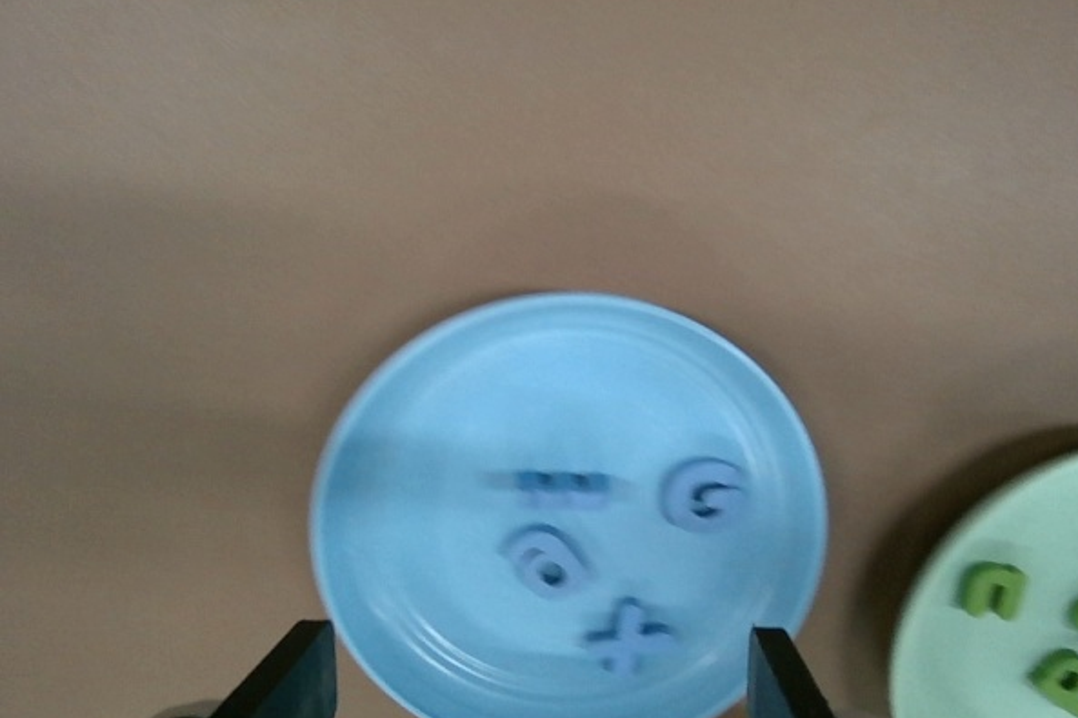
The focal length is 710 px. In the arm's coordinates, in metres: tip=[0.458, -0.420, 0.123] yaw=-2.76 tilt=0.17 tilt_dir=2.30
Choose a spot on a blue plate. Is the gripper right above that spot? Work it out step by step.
Blue plate: at (568, 500)
Spot straight below the gripper: (543, 474)
Error right in the picture ≈ 0.009 m
Error up in the picture ≈ -0.012 m
Picture right, in the arm's axes = (cos(yaw), sin(yaw)) = (cos(-2.76), sin(-2.76)) = (-0.928, -0.372)
Picture up, in the arm's axes = (-sin(yaw), cos(yaw)) = (0.372, -0.928)
Move = error right × picture right + error up × picture up = 0.009 × (-0.928, -0.372) + (-0.012) × (0.372, -0.928) = (-0.013, 0.008) m
New position = tip + move = (0.458, -0.420) + (-0.013, 0.008) = (0.445, -0.412) m
Length of the move = √((-0.013)² + 0.008²) = 0.015 m
Lined up (within 0.02 m)? 0.015 < 0.02, so yes
